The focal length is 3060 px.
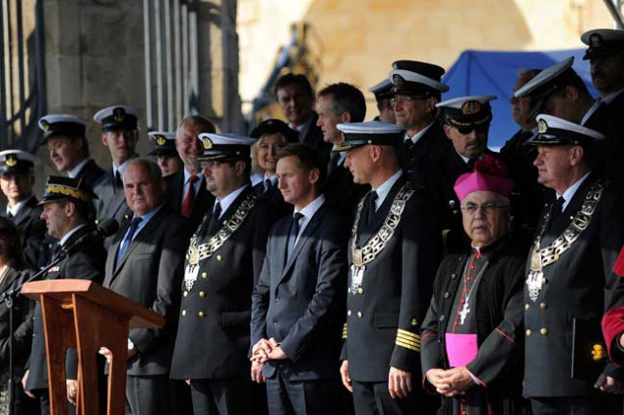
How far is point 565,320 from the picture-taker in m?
12.8

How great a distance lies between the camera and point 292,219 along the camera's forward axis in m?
15.7

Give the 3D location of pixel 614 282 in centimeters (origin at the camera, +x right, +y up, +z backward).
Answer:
(122, -31, -1234)

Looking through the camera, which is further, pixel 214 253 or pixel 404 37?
pixel 404 37

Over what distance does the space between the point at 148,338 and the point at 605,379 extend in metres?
4.68

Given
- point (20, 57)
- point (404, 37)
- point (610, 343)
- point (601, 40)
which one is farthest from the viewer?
point (404, 37)

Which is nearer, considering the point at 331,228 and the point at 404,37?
the point at 331,228

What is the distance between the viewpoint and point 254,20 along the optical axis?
172 feet

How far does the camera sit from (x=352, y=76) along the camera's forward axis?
52.9 metres

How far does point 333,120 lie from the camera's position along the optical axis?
55.1ft

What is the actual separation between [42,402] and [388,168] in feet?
12.9

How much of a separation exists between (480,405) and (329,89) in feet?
13.3

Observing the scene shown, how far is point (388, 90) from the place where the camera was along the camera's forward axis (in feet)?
56.2

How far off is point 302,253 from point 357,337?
0.91 metres

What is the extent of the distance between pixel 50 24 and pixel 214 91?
243 cm

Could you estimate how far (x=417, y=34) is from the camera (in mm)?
52094

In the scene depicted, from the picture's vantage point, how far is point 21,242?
1961cm

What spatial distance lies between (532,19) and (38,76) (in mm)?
26673

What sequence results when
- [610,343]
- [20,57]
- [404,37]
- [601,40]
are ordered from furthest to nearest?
1. [404,37]
2. [20,57]
3. [601,40]
4. [610,343]

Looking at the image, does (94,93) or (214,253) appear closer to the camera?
(214,253)

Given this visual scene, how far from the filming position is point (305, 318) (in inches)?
591

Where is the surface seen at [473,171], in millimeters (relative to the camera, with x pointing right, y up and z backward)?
(755, 166, -14289)

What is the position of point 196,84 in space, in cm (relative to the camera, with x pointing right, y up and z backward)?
(-96, 102, -2534)
